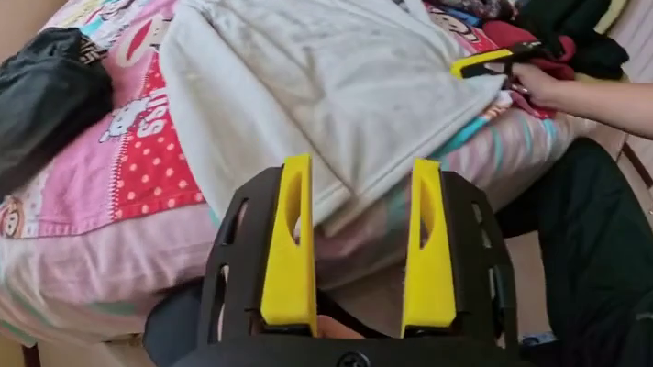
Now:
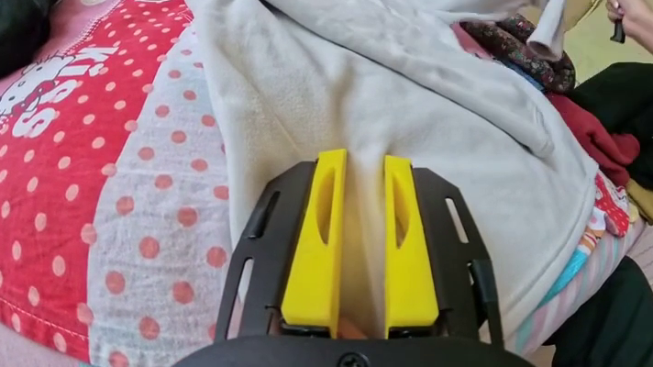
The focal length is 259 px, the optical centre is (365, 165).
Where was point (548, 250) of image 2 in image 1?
[444, 121]
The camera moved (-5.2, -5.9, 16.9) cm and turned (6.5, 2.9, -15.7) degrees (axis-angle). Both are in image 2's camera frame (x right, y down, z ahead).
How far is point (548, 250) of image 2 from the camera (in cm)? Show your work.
Same point in image 1: (444, 121)
Lens distortion: too large to triangulate
Depth by eye ≈ 17.0 cm
